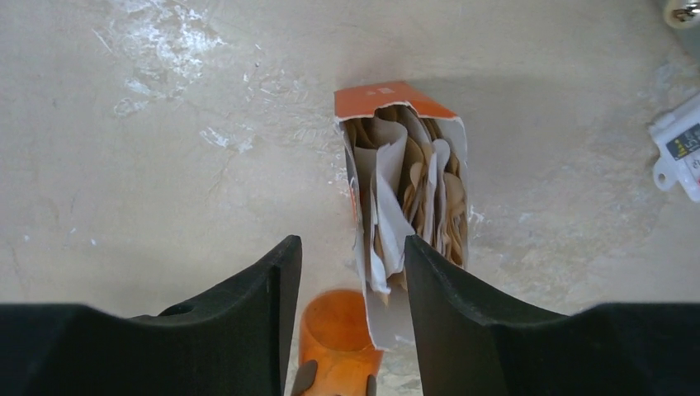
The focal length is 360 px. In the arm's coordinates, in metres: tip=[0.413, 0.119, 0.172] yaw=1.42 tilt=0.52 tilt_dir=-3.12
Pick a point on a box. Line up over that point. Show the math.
Box: pixel (382, 321)
Where the gripper would land: (359, 213)
Gap right in the picture ≈ 0.014 m
Gap up in the picture ≈ -0.066 m
Picture right, in the arm's axes = (cos(yaw), sin(yaw)) = (cos(1.42), sin(1.42)) = (0.150, 0.989)
Picture up, in the arm's axes = (-sin(yaw), cos(yaw)) = (-0.989, 0.150)
Move = gap right × picture right + gap up × picture up = 0.014 × (0.150, 0.989) + (-0.066) × (-0.989, 0.150) = (0.067, 0.004) m
New position = tip + move = (0.413, 0.119) + (0.067, 0.004) = (0.480, 0.123) m
Distance to move = √(0.067² + 0.004²) = 0.067 m
Lined up before the move (within 0.02 m)? 0.067 ≥ 0.02, so no
